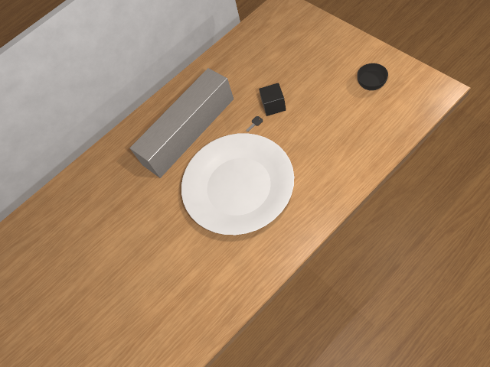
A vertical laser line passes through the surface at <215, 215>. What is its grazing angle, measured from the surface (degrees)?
69 deg
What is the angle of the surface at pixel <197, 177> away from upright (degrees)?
65 deg
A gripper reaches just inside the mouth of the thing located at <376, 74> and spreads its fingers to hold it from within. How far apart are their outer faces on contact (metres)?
0.06 m
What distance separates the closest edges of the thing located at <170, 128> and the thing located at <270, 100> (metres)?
0.07 m
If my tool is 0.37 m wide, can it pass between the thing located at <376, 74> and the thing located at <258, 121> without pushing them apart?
no
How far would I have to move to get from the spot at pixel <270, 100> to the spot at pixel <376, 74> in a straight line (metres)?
0.25 m
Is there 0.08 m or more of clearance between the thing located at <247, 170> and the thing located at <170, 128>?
no
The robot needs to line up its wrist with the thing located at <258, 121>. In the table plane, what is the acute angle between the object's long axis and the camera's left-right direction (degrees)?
45 deg
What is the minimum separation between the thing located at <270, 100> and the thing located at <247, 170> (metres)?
0.07 m
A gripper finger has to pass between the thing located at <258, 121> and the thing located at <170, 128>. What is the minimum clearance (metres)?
0.08 m
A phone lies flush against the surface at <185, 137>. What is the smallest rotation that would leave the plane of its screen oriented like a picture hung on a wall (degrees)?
0 deg
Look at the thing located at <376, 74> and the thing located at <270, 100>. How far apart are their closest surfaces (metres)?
0.17 m
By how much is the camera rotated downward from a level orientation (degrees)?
60 deg
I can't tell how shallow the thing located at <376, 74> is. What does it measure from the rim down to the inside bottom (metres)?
0.02 m
